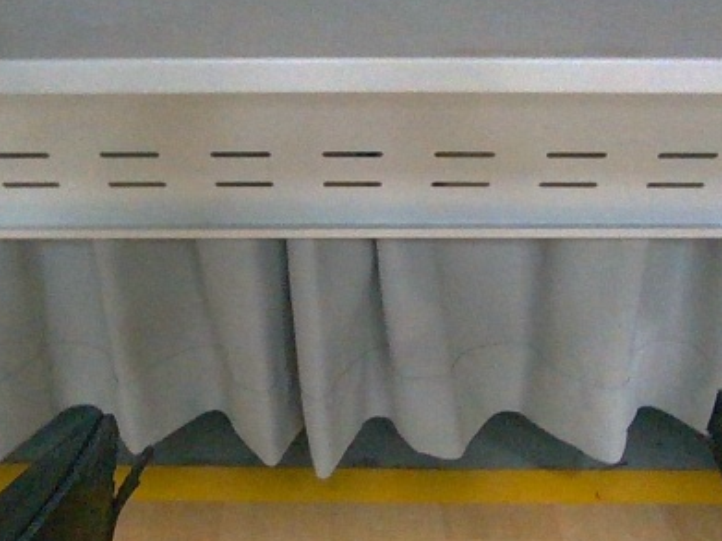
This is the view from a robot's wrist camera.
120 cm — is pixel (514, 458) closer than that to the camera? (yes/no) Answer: Yes
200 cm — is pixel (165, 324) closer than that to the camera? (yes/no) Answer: Yes
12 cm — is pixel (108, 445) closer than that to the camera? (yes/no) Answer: Yes
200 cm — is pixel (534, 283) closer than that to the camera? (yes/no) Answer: Yes
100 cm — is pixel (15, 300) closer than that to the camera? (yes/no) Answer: Yes
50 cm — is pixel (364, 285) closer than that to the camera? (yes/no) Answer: No
